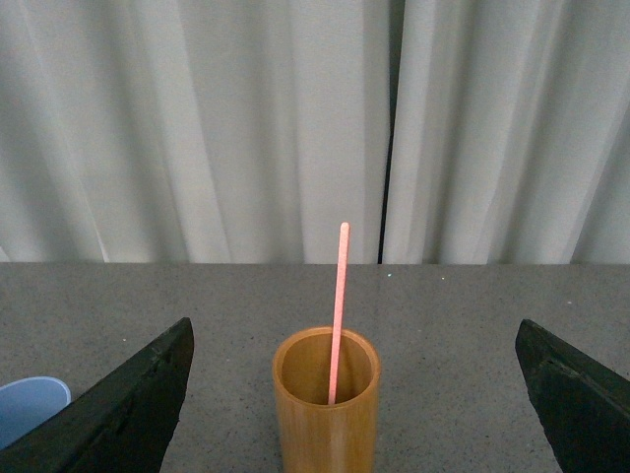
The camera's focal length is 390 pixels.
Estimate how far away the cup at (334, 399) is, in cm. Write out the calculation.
Actual size ≈ 7.1 cm
Opposite edges: (276, 399), (377, 399)
Size in pixels = 377 - 276 = 101 px
Distance = focal length * actual size / size in pixels = 390 * 7.1 / 101 = 27.4 cm
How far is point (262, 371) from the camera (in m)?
0.453
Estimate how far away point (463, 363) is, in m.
0.459
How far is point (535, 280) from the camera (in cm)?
60.4
